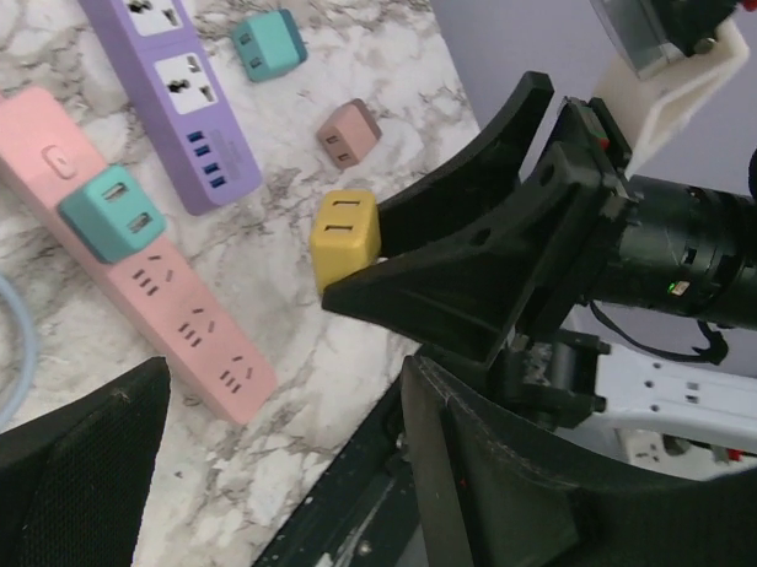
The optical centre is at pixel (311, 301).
Input: Give me the position of the purple power strip, taking the gripper's closed fingertip point as the reference, in centimetres along the camera axes (x forward, y right, z down).
Output: 16.9, -9.3, -18.3
Input: vector from the fingertips to the teal plug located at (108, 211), camera axes (x forward, y right, z down), in centimetres?
Output: 10.2, -8.8, -6.1
